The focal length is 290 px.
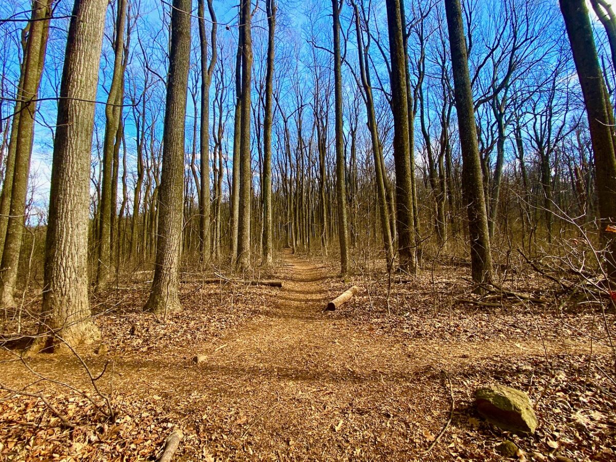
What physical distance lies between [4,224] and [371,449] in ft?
30.9

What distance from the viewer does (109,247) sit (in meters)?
8.66

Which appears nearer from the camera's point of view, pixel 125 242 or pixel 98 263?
pixel 98 263

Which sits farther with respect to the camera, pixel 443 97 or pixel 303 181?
pixel 303 181

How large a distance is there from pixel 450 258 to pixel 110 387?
34.3 ft

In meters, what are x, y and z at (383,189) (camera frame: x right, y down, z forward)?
(2.88, -1.59, 10.98)

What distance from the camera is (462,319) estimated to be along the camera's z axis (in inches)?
198

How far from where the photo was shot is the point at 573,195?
65.9ft

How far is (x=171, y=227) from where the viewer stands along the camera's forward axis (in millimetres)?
5695

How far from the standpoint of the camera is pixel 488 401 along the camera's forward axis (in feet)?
7.89

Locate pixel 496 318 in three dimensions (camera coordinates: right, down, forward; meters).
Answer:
(3.24, 1.50, 4.96)

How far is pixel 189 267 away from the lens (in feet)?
33.8

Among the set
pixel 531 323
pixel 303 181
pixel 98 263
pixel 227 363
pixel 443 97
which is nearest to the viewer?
pixel 227 363

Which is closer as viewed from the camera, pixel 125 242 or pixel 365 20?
pixel 365 20

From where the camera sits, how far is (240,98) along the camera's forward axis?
12367 millimetres

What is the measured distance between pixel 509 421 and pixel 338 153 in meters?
8.99

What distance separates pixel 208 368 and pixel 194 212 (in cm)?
1537

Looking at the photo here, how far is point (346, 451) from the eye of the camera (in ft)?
7.29

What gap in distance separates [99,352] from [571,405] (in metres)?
5.25

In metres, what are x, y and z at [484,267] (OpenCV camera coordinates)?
(3.71, 0.76, 6.09)

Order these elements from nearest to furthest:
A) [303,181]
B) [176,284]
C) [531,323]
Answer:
[531,323] → [176,284] → [303,181]

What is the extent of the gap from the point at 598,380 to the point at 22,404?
17.5 ft

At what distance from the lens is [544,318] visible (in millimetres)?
4844
